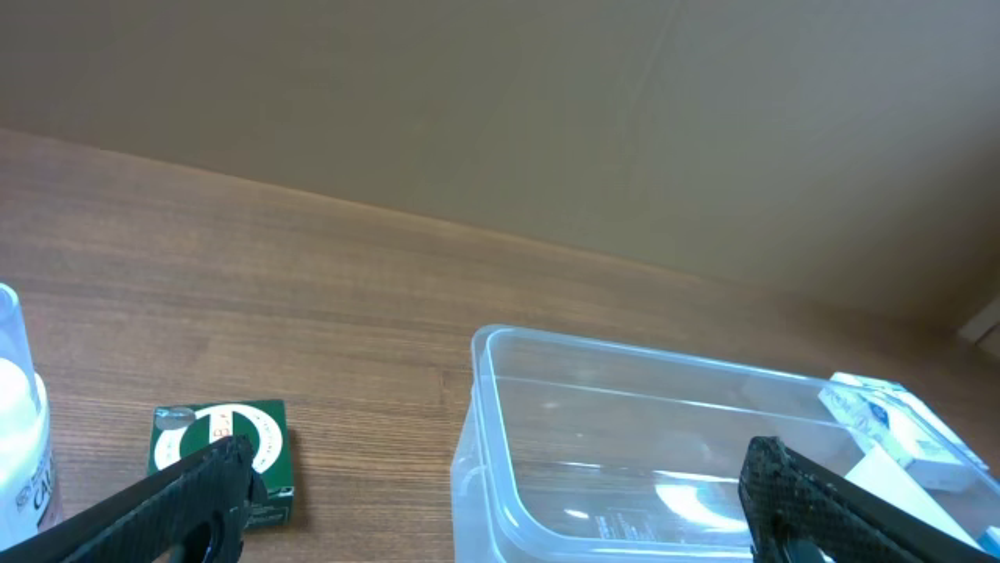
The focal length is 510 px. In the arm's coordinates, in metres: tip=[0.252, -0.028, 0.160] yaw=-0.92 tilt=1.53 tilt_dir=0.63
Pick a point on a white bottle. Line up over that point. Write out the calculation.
White bottle: pixel (28, 493)
Where the gripper would land: below the picture
Error right in the picture ≈ -0.121 m
Error up in the picture ≈ 0.036 m
Picture right, in the arm's axes = (cos(yaw), sin(yaw)) = (cos(-0.92), sin(-0.92)) = (0.606, -0.796)
Picture up, in the arm's axes = (-sin(yaw), cos(yaw)) = (0.796, 0.606)
Move = error right × picture right + error up × picture up = -0.121 × (0.606, -0.796) + 0.036 × (0.796, 0.606) = (-0.045, 0.118) m
New position = tip + move = (0.252, -0.028) + (-0.045, 0.118) = (0.207, 0.090) m
Distance to move = √((-0.045)² + 0.118²) = 0.126 m
Lined up before the move (within 0.02 m)? 0.126 ≥ 0.02, so no
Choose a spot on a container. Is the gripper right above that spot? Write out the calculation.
Container: pixel (610, 429)
Where the gripper would land: below the picture
Error right in the picture ≈ 0.121 m
Error up in the picture ≈ 0.181 m
Picture right, in the arm's axes = (cos(yaw), sin(yaw)) = (cos(-0.92), sin(-0.92)) = (0.606, -0.796)
Picture up, in the arm's axes = (-sin(yaw), cos(yaw)) = (0.796, 0.606)
Move = error right × picture right + error up × picture up = 0.121 × (0.606, -0.796) + 0.181 × (0.796, 0.606) = (0.217, 0.013) m
New position = tip + move = (0.252, -0.028) + (0.217, 0.013) = (0.469, -0.015) m
Distance to move = √(0.217² + 0.013²) = 0.217 m
Lined up (within 0.02 m)? 0.217 ≥ 0.02, so no
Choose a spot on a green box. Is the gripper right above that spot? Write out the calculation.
Green box: pixel (189, 424)
Where the gripper would land: below the picture
Error right in the picture ≈ -0.117 m
Error up in the picture ≈ 0.122 m
Picture right, in the arm's axes = (cos(yaw), sin(yaw)) = (cos(-0.92), sin(-0.92)) = (0.606, -0.796)
Picture up, in the arm's axes = (-sin(yaw), cos(yaw)) = (0.796, 0.606)
Move = error right × picture right + error up × picture up = -0.117 × (0.606, -0.796) + 0.122 × (0.796, 0.606) = (0.026, 0.167) m
New position = tip + move = (0.252, -0.028) + (0.026, 0.167) = (0.278, 0.139) m
Distance to move = √(0.026² + 0.167²) = 0.169 m
Lined up (within 0.02 m)? 0.169 ≥ 0.02, so no
